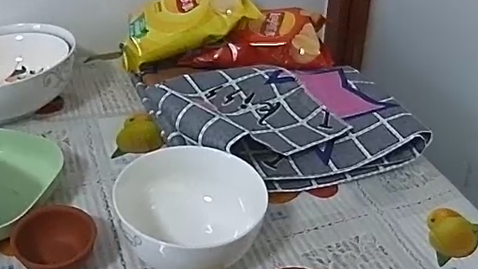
Question: Longest visible extent of the grey checked cloth at pixel (312, 129)?
Answer: about 28.3 cm

Question: What's the distance from my viewpoint to the yellow crisp packet at pixel (195, 15)?
Answer: about 63.4 cm

Question: Which one is farther, camera-wise: the white bowl at pixel (191, 208) or the grey checked cloth at pixel (312, 129)?
Answer: the grey checked cloth

